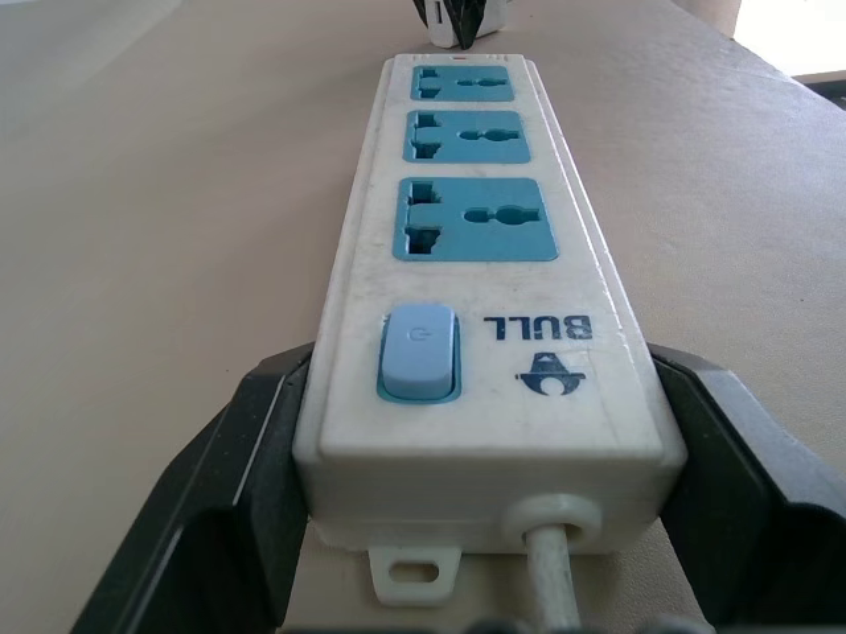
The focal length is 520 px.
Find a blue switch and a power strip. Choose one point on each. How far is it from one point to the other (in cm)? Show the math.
Blue switch: at (418, 353), depth ~ 7.9 cm
Power strip: at (485, 408), depth ~ 7.6 cm
Gap across the image ~ 1.3 cm
Depth gap = 7.9 - 7.6 = 0.3 cm
Distance = sqrt(gap across the image**2 + depth gap**2) = sqrt(1.3**2 + 0.3**2) = 1.3 cm
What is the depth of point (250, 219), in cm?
16.9
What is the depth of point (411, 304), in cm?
8.8
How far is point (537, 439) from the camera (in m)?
0.072
